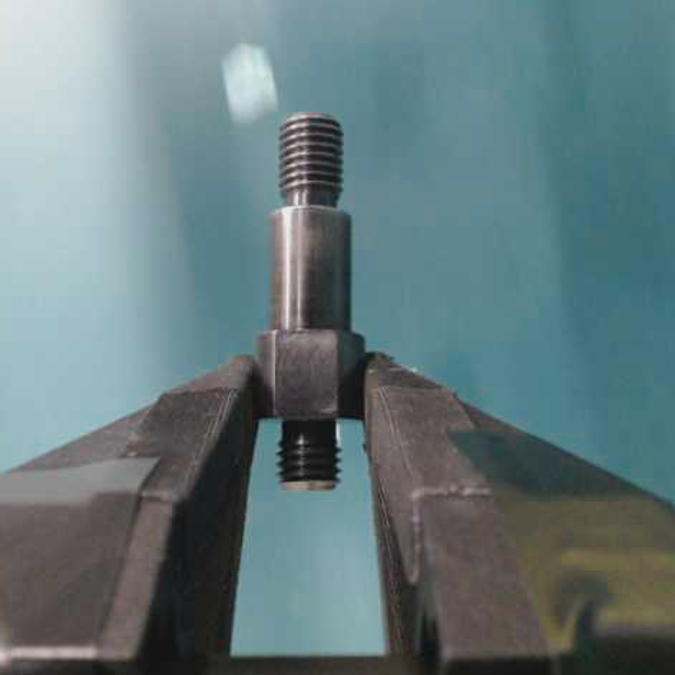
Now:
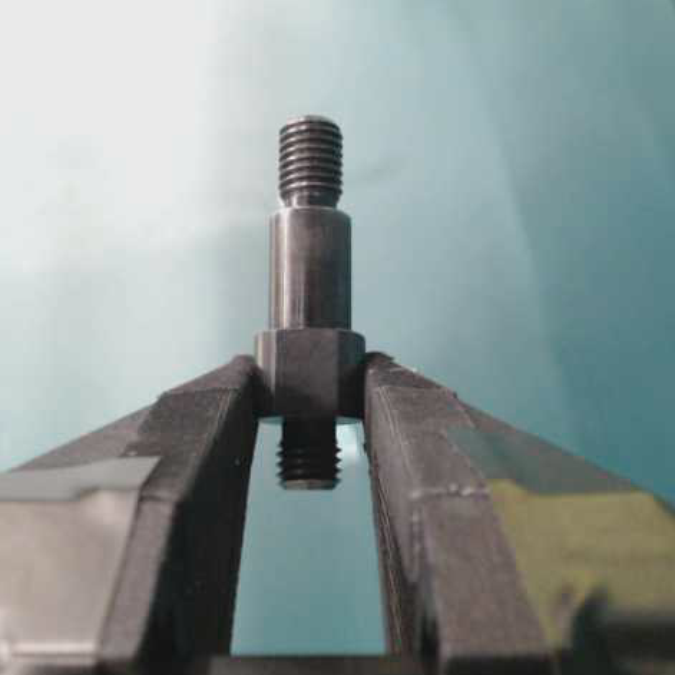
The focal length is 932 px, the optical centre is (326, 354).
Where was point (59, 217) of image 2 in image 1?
out of view
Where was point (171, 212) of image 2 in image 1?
out of view
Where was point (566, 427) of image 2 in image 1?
[535, 80]
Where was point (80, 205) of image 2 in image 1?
out of view
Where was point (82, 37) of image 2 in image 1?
out of view
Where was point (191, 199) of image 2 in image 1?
out of view
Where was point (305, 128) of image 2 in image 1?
moved
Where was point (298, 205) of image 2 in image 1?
moved
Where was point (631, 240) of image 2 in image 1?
out of view
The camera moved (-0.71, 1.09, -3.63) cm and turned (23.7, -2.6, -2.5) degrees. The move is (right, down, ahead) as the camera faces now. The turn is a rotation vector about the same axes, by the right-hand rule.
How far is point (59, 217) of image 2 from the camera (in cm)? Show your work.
Same point in image 1: out of view, so can't triangulate
Depth ~ 33.7 cm
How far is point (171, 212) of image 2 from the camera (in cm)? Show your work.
Same point in image 1: out of view, so can't triangulate
Depth ~ 33.2 cm
